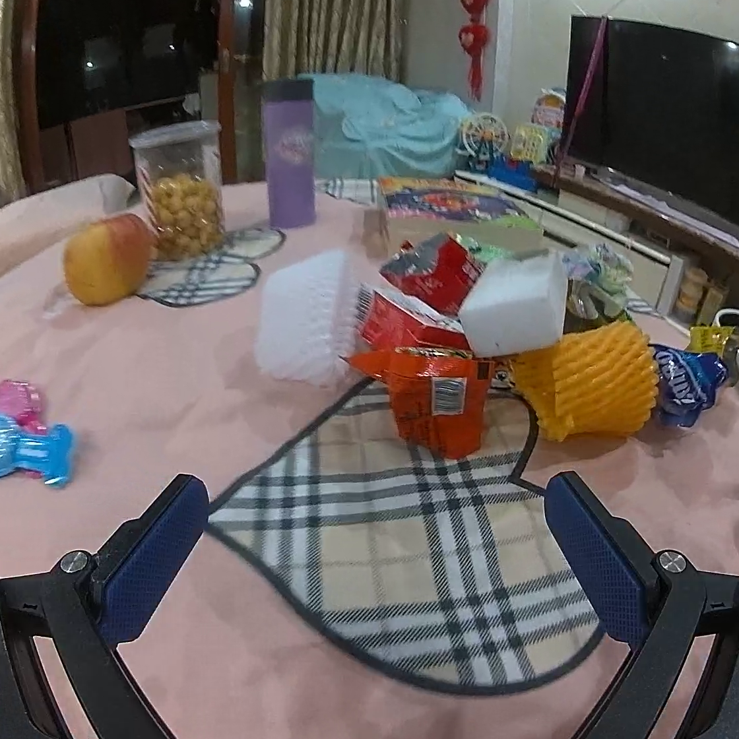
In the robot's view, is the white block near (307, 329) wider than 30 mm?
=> Yes.
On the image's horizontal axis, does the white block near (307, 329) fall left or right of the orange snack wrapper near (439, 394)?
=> Left.
